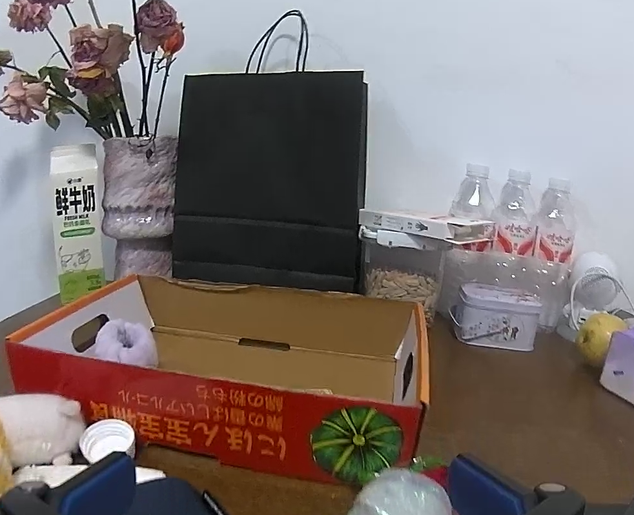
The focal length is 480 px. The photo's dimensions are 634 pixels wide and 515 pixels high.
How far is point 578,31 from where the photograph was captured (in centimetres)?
58.9

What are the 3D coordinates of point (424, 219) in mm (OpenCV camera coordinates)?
(127, -47, 564)

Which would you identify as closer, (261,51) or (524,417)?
(524,417)

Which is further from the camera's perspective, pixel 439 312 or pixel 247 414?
pixel 439 312

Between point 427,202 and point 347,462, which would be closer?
point 347,462

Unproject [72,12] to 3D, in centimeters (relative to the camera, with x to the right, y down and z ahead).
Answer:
(-42.7, -46.9, 71.3)

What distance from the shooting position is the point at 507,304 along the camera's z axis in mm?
558

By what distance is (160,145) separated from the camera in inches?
24.64

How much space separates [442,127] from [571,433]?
0.45 m

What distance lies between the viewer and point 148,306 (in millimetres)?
542

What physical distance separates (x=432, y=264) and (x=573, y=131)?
0.31 meters

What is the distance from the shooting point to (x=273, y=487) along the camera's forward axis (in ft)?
0.95

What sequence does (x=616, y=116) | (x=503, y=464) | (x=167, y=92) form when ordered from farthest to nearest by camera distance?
(x=167, y=92)
(x=616, y=116)
(x=503, y=464)

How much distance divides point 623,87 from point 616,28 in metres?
0.10

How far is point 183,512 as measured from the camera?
0.680 ft

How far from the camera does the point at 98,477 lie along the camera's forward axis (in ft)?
0.32

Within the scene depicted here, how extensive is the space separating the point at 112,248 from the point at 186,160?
0.650 feet

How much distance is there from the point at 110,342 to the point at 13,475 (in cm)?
15.3

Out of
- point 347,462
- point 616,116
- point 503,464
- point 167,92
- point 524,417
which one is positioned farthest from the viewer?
point 167,92

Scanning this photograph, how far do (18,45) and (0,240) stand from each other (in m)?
0.40

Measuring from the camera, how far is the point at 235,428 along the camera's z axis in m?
0.30

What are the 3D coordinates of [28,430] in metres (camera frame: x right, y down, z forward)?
(-0.193, 0.108, 0.263)

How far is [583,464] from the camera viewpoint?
0.32m
